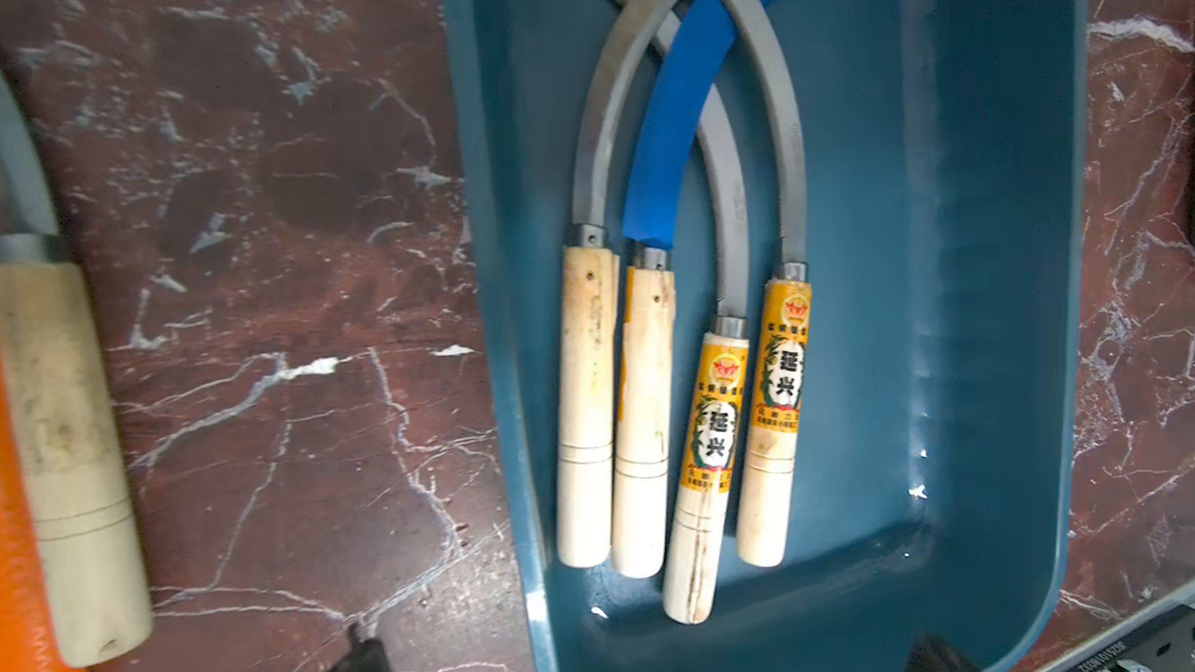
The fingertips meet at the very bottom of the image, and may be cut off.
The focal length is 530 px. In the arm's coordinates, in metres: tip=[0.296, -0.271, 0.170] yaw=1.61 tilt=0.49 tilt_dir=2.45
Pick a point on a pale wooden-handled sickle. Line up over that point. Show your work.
Pale wooden-handled sickle: pixel (63, 446)
Spot straight below the gripper: (542, 456)
Error right in the picture ~ -0.155 m
Error up in the picture ~ 0.018 m
Picture right, in the arm's axes = (cos(yaw), sin(yaw)) = (cos(1.61), sin(1.61)) = (-0.039, 0.999)
Picture up, in the arm's axes = (-sin(yaw), cos(yaw)) = (-0.999, -0.039)
Move = error right * picture right + error up * picture up = -0.155 * (-0.039, 0.999) + 0.018 * (-0.999, -0.039) = (-0.012, -0.156) m
New position = tip + move = (0.296, -0.271) + (-0.012, -0.156) = (0.284, -0.427) m
Distance to move = sqrt((-0.012)**2 + (-0.156)**2) = 0.156 m
Lined up to begin with (within 0.02 m)? 0.156 >= 0.02, so no
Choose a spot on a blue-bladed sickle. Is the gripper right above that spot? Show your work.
Blue-bladed sickle: pixel (680, 99)
Spot straight below the gripper: (542, 456)
Error right in the picture ~ 0.062 m
Error up in the picture ~ 0.142 m
Picture right, in the arm's axes = (cos(yaw), sin(yaw)) = (cos(1.61), sin(1.61)) = (-0.039, 0.999)
Picture up, in the arm's axes = (-sin(yaw), cos(yaw)) = (-0.999, -0.039)
Move = error right * picture right + error up * picture up = 0.062 * (-0.039, 0.999) + 0.142 * (-0.999, -0.039) = (-0.144, 0.056) m
New position = tip + move = (0.296, -0.271) + (-0.144, 0.056) = (0.152, -0.215) m
Distance to move = sqrt((-0.144)**2 + 0.056**2) = 0.155 m
Lined up (within 0.02 m)? 0.155 >= 0.02, so no
